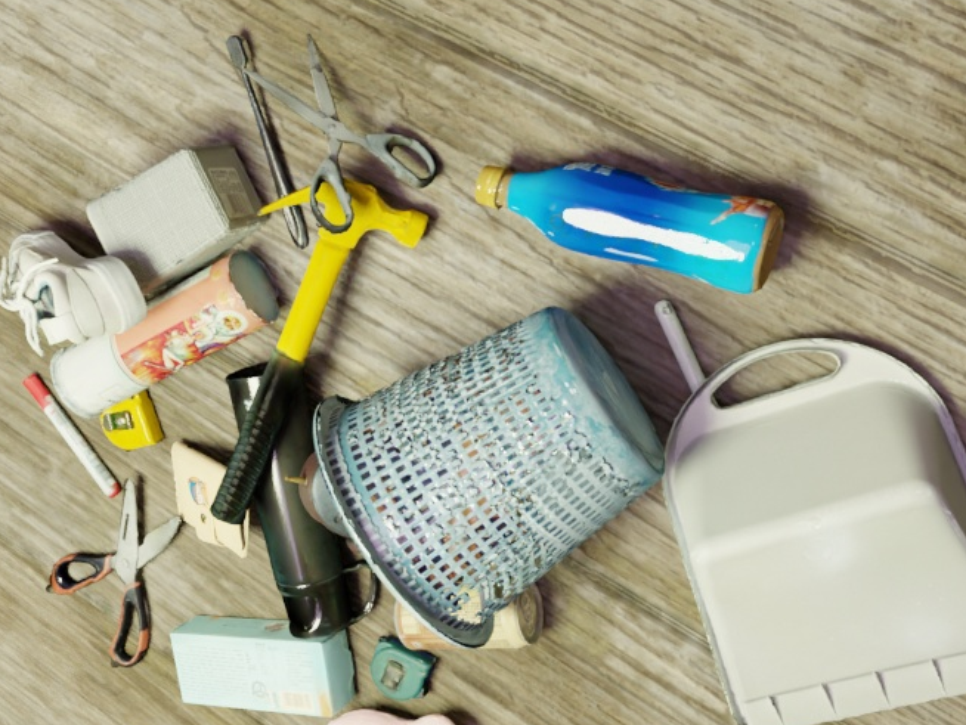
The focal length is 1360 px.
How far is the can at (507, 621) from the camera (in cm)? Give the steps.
Edge pixels: (395, 629), (543, 615)
Physical span parallel to the image plane ≈ 12.6 cm
Apparent span = sqrt((543 - 395)^2 + (629 - 615)^2) = 149 px
Depth = focal length * physical span / apparent span = 1360 * 12.6 / 149 = 115.0 cm
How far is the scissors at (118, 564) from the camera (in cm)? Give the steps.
Edge pixels: (140, 484), (49, 590)
Physical span parallel to the image plane ≈ 14.0 cm
Apparent span = sqrt((140 - 49)^2 + (590 - 484)^2) = 140 px
Depth = focal length * physical span / apparent span = 1360 * 14.0 / 140 = 136.0 cm
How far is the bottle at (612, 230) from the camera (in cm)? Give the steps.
Edge pixels: (475, 187), (776, 252)
Physical span parallel to the image plane ≈ 22.1 cm
Apparent span = sqrt((776 - 475)^2 + (252 - 187)^2) = 308 px
Depth = focal length * physical span / apparent span = 1360 * 22.1 / 308 = 97.6 cm
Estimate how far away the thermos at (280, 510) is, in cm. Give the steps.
Edge pixels: (254, 364), (340, 632)
Physical span parallel to the image plane ≈ 24.8 cm
Apparent span = sqrt((340 - 254)^2 + (632 - 364)^2) = 281 px
Depth = focal length * physical span / apparent span = 1360 * 24.8 / 281 = 120.0 cm
